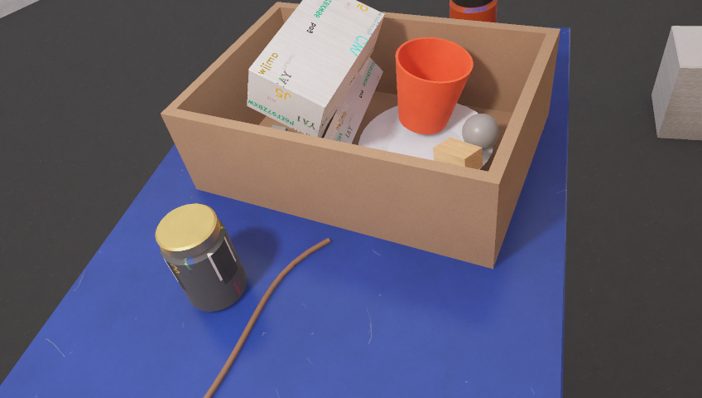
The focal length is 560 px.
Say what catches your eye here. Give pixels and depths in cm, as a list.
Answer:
- ball (481, 131): 62.7 cm
- cup (430, 97): 63.3 cm
- box (313, 63): 59.1 cm
- jar (201, 257): 51.1 cm

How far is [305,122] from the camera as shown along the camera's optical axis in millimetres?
600

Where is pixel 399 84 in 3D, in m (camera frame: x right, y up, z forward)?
(0.057, 0.134, 0.653)

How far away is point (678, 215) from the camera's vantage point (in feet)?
5.026

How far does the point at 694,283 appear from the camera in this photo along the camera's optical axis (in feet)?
4.533

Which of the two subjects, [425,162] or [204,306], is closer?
[425,162]

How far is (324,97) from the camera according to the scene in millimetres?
572

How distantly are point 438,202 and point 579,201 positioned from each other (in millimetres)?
1237

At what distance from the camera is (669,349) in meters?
1.274

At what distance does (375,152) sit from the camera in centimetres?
52.5

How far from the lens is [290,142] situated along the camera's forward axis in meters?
0.557

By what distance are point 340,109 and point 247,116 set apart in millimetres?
156

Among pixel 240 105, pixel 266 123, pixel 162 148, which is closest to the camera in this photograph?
pixel 240 105

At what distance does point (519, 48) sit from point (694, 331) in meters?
1.008

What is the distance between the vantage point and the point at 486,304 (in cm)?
53.2

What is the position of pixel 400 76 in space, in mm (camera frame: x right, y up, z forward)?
(57, 141, 640)

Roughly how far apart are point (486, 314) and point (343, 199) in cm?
18.4

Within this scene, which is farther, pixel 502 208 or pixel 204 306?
pixel 204 306
